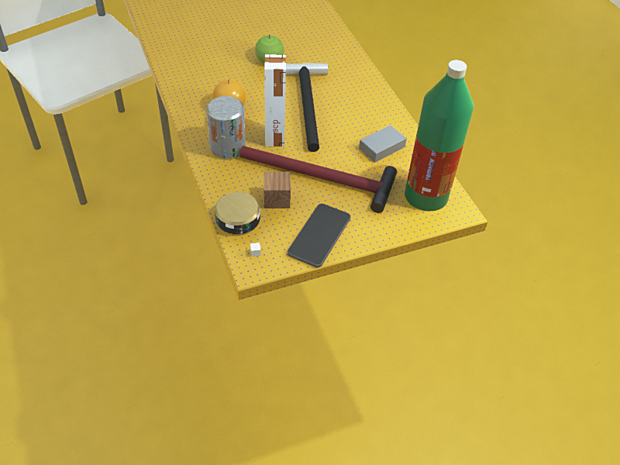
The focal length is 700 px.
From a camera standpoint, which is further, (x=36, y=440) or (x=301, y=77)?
(x=36, y=440)

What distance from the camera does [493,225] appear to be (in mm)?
2633

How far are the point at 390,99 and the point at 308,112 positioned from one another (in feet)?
0.683

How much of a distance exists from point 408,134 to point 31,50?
1575 millimetres

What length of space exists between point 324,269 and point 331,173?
0.221 meters

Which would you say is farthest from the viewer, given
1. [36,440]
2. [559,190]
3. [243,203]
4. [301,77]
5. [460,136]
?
[559,190]

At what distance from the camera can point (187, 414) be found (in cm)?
208.3

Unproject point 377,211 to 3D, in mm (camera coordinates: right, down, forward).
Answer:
(130, -40, 1363)

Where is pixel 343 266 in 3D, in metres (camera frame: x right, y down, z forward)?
(0.062, 0.064, 1.295)

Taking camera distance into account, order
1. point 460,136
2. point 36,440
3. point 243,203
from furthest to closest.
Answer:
point 36,440 > point 243,203 > point 460,136

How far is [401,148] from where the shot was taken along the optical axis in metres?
1.485

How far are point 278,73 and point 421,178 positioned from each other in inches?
13.25

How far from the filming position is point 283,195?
133.5cm

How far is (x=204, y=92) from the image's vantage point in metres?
1.585

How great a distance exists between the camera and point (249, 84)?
1.612 metres

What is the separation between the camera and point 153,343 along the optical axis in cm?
223.6

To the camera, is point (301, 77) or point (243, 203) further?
point (301, 77)

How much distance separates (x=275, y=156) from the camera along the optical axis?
1419 mm

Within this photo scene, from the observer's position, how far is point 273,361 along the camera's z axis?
221.2cm

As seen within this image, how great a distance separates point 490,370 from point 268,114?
124.5cm

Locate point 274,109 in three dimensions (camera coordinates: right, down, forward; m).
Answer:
(-0.070, -0.245, 1.401)

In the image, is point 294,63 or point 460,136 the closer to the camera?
point 460,136

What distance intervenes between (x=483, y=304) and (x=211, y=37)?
129.0cm
